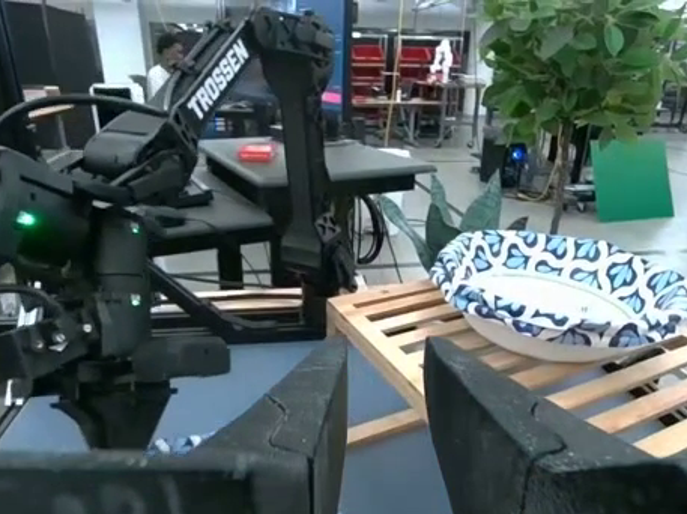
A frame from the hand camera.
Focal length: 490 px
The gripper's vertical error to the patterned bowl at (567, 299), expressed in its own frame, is 11.1 centimetres down.
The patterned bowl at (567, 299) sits 35.8 centimetres from the gripper's fingertips.
